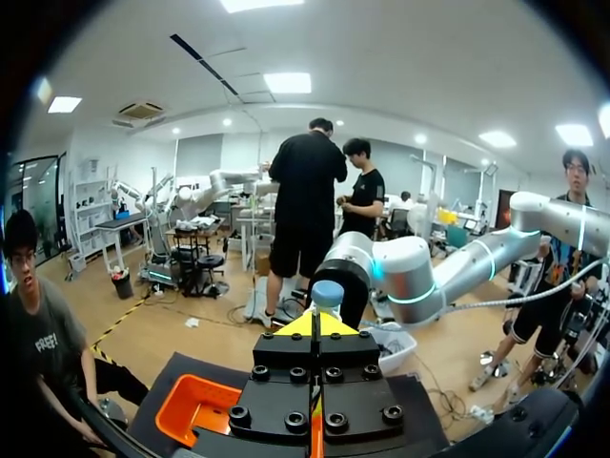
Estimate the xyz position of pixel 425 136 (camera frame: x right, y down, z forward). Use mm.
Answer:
(2350, -2145, 3421)

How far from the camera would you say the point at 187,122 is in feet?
10.29

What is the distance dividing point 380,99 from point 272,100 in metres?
1.74

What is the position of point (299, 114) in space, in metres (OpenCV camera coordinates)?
(-0.272, -2.301, 3.268)

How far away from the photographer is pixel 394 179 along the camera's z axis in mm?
4744

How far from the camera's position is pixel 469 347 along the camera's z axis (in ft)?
4.19

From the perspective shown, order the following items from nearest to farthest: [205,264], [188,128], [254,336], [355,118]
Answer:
[254,336] → [205,264] → [355,118] → [188,128]

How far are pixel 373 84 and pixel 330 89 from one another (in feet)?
2.06

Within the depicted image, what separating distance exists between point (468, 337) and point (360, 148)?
6.887 ft

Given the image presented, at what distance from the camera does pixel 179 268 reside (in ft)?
6.42

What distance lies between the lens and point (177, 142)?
4.51m

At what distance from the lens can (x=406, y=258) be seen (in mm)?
315

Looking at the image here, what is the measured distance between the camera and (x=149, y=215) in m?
1.83

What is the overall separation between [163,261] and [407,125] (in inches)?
173.01

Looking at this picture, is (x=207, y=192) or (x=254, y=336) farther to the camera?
(x=254, y=336)

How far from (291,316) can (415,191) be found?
467.9cm

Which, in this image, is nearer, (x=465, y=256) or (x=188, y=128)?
(x=465, y=256)

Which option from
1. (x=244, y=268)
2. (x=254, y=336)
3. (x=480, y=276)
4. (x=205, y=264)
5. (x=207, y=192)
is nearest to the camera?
(x=480, y=276)

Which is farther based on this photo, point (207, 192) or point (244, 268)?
point (244, 268)

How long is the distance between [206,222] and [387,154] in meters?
4.47

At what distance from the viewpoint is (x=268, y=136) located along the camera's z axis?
449.6 centimetres

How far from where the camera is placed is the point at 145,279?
1.94 m

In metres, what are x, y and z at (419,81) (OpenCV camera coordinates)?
(1.245, -1.853, 1.603)
